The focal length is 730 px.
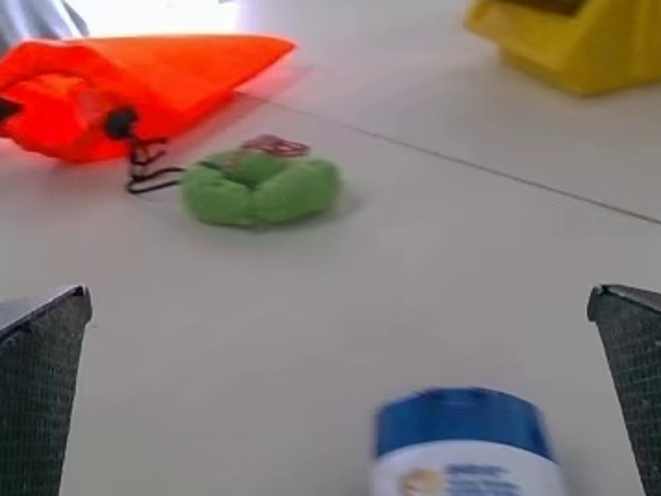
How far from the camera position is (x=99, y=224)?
35.9cm

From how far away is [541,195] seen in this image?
1.100ft

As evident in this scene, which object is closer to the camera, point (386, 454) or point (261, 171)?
point (386, 454)

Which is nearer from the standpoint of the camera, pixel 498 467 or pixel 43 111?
pixel 498 467

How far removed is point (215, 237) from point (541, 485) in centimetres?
20.1

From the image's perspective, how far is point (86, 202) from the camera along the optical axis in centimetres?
38.4

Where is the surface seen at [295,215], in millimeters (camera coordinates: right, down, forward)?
(-16, -15, 336)

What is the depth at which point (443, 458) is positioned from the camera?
17.7 cm

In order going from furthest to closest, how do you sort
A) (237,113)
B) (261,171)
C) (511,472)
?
(237,113) > (261,171) > (511,472)

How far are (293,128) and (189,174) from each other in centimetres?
11.2

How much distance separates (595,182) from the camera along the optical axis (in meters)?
0.341

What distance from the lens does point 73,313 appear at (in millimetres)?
90

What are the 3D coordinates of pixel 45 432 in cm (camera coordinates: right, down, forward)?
(-3.2, 2.1, 8.0)

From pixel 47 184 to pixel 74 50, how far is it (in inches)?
3.27

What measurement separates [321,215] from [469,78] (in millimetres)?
192

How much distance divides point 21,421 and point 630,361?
0.073 m

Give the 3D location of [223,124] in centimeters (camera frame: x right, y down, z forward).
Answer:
(-7.0, -8.0, 47.3)

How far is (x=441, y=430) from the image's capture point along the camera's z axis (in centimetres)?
18.5

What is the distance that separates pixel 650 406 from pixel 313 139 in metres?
0.351

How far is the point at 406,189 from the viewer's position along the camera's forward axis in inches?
13.97

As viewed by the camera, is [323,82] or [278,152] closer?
[278,152]

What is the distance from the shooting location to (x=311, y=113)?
18.39 inches

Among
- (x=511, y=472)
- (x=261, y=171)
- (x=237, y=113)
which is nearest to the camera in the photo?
(x=511, y=472)
